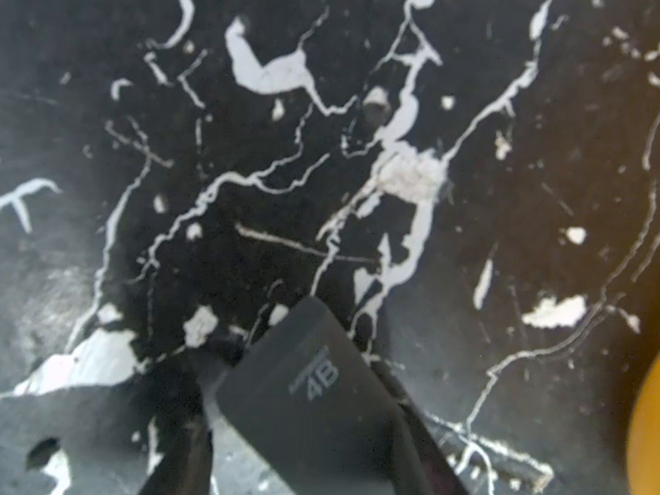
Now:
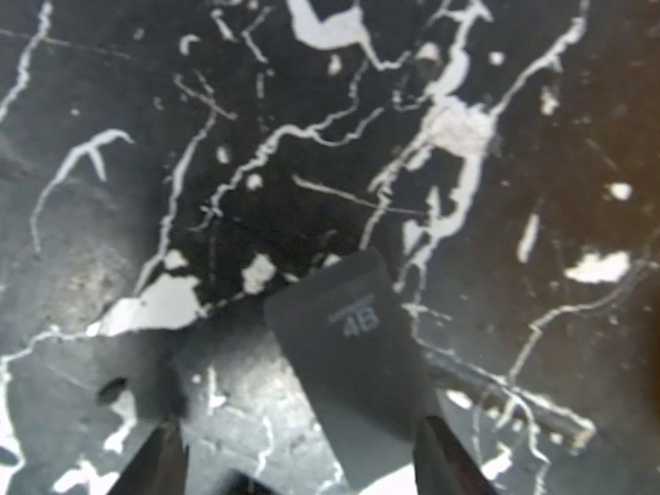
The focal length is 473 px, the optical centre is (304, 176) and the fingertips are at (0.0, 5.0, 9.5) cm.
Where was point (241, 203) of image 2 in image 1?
[180, 253]
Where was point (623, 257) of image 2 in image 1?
[580, 301]
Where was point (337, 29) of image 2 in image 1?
[280, 73]
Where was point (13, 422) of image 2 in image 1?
out of view
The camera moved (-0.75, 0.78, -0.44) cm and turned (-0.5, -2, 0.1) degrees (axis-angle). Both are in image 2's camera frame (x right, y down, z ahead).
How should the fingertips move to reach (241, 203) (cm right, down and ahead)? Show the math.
In image 1: (180, 253)
Lens distortion: small
Corrected for the turn = (180, 253) rotated by (0.5, 2, -0.1) degrees = (198, 248)
Parallax in y = 248 − 203 = 45 px
Pixels from centre = 248 − 176 = 72 px
Depth = (focal length × move down − pixels from centre × move ahead) ÷ parallax = (473 × 0.78 − 72 × (-0.44)) ÷ 45 = (368.94 − (-31.68)) ÷ 45 = 400.62 ÷ 45 = 8.9 cm
Right of the camera = (x − centre x) × depth ÷ focal length = (241 − 304) × 8.9 ÷ 473 = -1.2 cm
Down from the camera = (y − centre y) × depth ÷ focal length = (203 − 176) × 8.9 ÷ 473 = 0.5 cm
From the fingertips = (right, down, depth) − fingertips = (-1.2, 0.5, 8.9) − (0.0, 5.0, 9.5) = (-1.2, -4.5, -0.6) cm
Would closing now pinch that exact spot? no
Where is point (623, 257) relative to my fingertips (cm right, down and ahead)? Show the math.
In image 1: (580, 301)
Lens distortion: small
Corrected for the turn = (580, 301) rotated by (0.5, 2, -0.1) degrees = (602, 299)
Parallax in y = 299 − 257 = 42 px
Pixels from centre = 299 − 176 = 123 px
Depth = (focal length × move down − pixels from centre × move ahead) ÷ parallax = (473 × 0.78 − 123 × (-0.44)) ÷ 42 = (368.94 − (-54.12)) ÷ 42 = 423.06 ÷ 42 = 10.1 cm
Right of the camera = (x − centre x) × depth ÷ focal length = (623 − 304) × 10.1 ÷ 473 = 6.8 cm
Down from the camera = (y − centre y) × depth ÷ focal length = (257 − 176) × 10.1 ÷ 473 = 1.7 cm
From the fingertips = (right, down, depth) − fingertips = (6.8, 1.7, 10.1) − (0.0, 5.0, 9.5) = (6.8, -3.3, 0.6) cm
Would closing now pinch that exact spot? no
